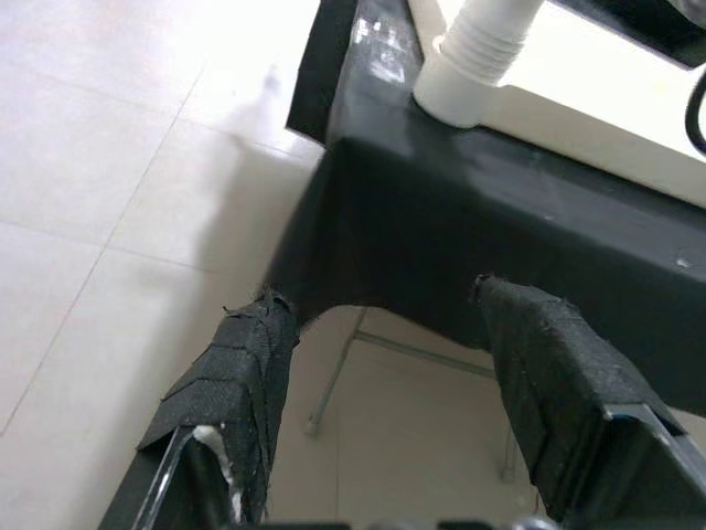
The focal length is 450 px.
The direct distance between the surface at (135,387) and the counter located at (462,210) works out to 73.5 cm.
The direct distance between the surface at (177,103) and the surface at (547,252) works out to 123.8 cm.
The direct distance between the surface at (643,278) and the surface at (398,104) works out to 18.9 cm.
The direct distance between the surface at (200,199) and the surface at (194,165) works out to 11.9 cm.
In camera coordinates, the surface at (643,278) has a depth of 28.0 cm.
